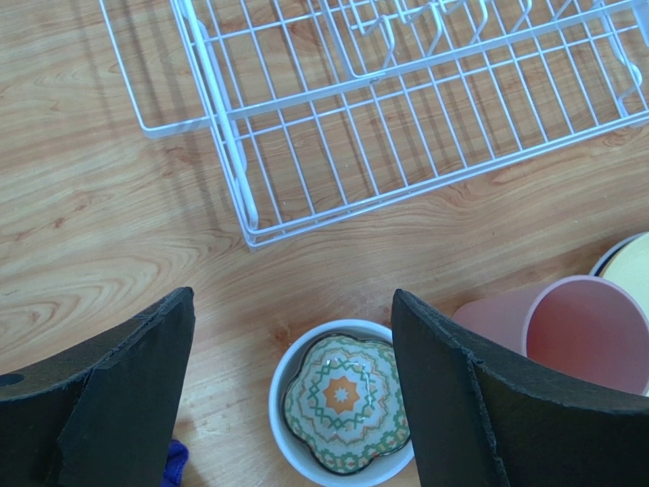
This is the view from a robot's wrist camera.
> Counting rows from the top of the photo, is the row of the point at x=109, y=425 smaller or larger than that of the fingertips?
larger
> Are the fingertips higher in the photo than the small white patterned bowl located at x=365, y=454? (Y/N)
Y
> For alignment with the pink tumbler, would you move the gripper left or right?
right
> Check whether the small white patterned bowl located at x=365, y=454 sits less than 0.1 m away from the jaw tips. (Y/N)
N
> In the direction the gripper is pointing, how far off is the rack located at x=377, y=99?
0.277 m
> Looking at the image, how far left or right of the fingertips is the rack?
0.073 m to the right
